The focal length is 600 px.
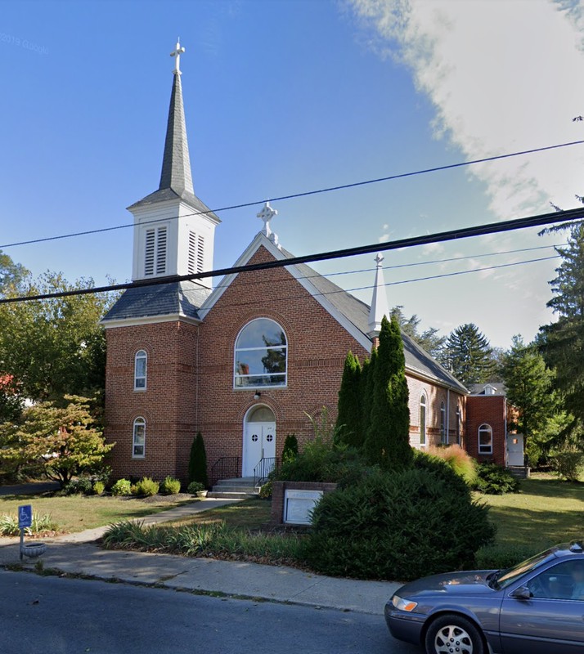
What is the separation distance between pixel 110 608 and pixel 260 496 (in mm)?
12035

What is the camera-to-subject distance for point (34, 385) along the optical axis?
87.4 ft

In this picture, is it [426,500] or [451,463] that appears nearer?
[426,500]

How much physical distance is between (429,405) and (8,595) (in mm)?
21022

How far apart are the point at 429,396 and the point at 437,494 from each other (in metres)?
17.1

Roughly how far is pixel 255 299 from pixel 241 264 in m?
1.50

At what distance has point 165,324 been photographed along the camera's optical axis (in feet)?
77.8

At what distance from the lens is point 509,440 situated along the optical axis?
39.9 meters

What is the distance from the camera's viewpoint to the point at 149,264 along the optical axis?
25.8 metres

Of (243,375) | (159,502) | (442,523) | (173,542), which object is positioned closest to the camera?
(442,523)

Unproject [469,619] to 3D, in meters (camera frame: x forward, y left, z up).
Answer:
(5.81, -1.71, -2.83)

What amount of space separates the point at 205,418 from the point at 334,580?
14811 mm

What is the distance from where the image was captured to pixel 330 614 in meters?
7.77

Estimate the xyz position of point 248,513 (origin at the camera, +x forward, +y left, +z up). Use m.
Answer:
(16.28, 1.19, -5.07)

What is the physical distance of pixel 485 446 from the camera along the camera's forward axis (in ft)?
115

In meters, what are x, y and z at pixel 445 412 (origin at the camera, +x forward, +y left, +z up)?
(30.22, -7.72, -4.31)

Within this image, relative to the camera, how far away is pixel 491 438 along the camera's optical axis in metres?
35.0

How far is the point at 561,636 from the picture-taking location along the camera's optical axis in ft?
17.4

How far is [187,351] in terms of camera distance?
78.0 ft

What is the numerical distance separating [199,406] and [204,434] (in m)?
1.13

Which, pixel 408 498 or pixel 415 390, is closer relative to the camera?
pixel 408 498

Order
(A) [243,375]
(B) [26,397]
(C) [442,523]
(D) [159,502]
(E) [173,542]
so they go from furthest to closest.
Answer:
(B) [26,397]
(A) [243,375]
(D) [159,502]
(E) [173,542]
(C) [442,523]
